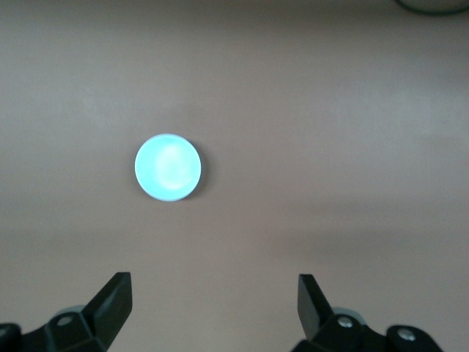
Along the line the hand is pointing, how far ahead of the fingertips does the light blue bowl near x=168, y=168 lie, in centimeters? About 39.2 centimeters.
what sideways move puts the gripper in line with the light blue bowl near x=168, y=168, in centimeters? Left by 11.6 centimeters.
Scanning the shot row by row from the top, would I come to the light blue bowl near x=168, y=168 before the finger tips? Yes.
